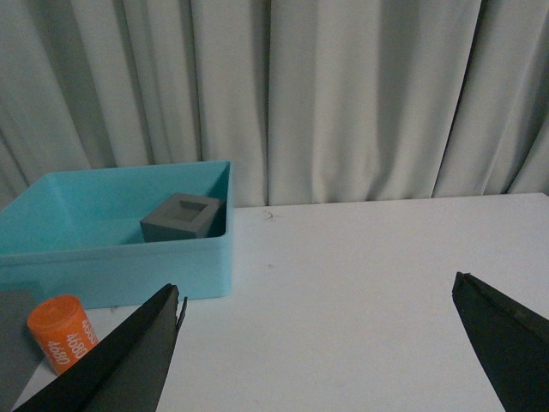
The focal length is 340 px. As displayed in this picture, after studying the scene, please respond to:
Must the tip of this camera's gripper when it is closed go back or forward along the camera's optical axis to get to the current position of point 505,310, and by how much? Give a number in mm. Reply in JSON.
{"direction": "back", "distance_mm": 20}

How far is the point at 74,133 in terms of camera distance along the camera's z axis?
0.570 meters

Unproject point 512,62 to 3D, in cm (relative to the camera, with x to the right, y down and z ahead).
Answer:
(35.9, -22.3, 51.1)

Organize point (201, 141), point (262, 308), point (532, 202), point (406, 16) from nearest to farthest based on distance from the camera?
point (262, 308)
point (406, 16)
point (201, 141)
point (532, 202)

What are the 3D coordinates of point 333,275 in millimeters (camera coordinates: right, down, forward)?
(84, 94, 495)

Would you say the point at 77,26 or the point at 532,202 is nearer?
the point at 77,26

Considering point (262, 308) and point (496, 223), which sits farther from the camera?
point (496, 223)

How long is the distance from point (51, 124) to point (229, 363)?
18.66 inches

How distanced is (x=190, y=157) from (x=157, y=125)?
7.5cm

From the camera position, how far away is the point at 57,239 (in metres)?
0.574

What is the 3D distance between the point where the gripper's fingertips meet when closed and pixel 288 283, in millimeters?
389

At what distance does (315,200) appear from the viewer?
666 mm

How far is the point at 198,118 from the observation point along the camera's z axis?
569 millimetres

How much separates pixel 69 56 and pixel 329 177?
0.471 meters

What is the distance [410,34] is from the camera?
0.502m

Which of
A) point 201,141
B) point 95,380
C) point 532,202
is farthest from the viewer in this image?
point 532,202

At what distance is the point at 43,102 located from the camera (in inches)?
20.93

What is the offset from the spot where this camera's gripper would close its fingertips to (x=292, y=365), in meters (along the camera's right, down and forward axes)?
(0.012, 0.147, 0.272)

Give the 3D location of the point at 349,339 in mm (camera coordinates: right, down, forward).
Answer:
(87, 152, 399)

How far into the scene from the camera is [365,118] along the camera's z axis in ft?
1.905

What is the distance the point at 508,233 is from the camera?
0.570 metres

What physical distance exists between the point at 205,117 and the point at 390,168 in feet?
1.128

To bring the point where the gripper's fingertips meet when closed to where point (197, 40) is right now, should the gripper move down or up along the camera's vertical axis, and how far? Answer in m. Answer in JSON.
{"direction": "up", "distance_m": 0.267}

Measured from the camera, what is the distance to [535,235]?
0.564 m

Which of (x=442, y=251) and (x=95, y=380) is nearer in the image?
(x=95, y=380)

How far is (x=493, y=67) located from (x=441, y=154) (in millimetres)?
155

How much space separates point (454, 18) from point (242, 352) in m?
0.530
